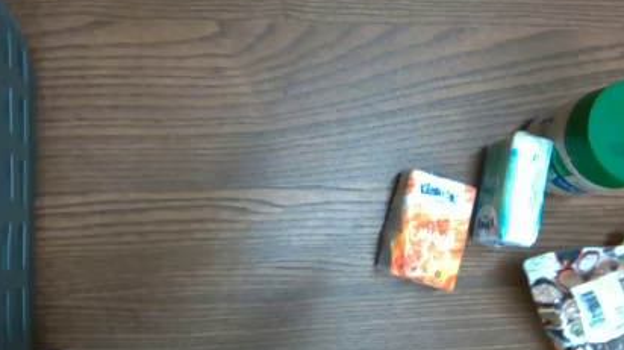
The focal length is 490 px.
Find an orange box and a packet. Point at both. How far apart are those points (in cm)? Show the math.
Orange box: at (432, 205), depth ≈ 33.7 cm
Packet: at (606, 288), depth ≈ 34.7 cm
Offset in the image plane ≈ 13.9 cm
Depth offset = 34.7 - 33.7 = 1.0 cm
Total distance = √(offset in the image plane² + depth offset²) = √(13.9² + 1.0²) = 13.9 cm
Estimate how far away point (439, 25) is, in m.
0.378
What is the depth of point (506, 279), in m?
0.372
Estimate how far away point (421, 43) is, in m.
0.375
